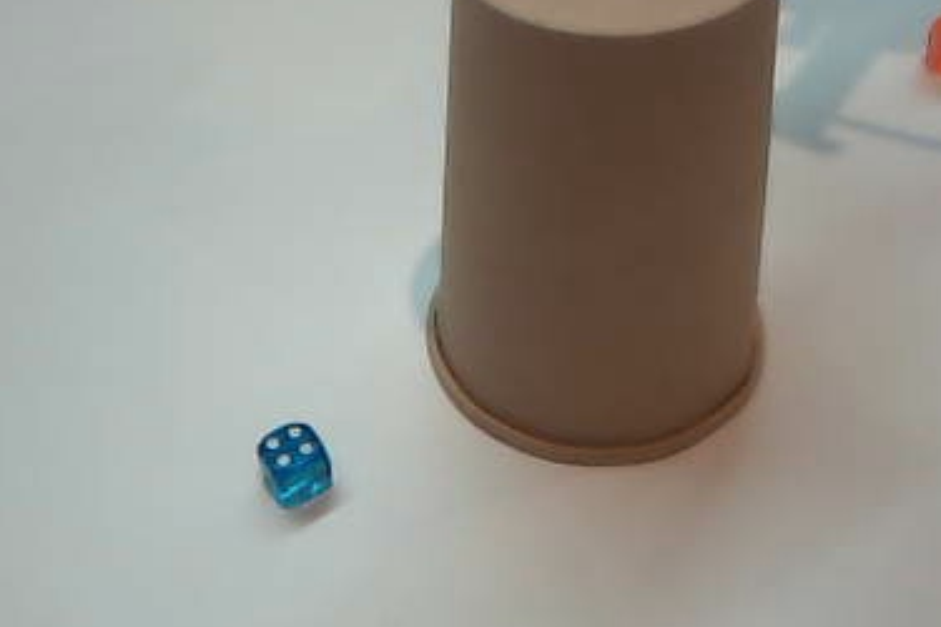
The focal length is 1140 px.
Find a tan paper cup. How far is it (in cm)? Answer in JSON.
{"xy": [611, 56], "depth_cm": 17.0}
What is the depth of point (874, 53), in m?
0.313
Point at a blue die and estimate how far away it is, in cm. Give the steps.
Pixel: (294, 457)
Endpoints: (283, 428), (308, 501)
Apparent span = √((308 - 283)² + (501 - 428)²) = 77 px
Actual span ≈ 1.5 cm
Depth = focal length × actual span / apparent span = 1140 × 1.5 / 77 = 22.2 cm
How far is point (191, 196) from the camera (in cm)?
29.1
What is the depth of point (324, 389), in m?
0.246
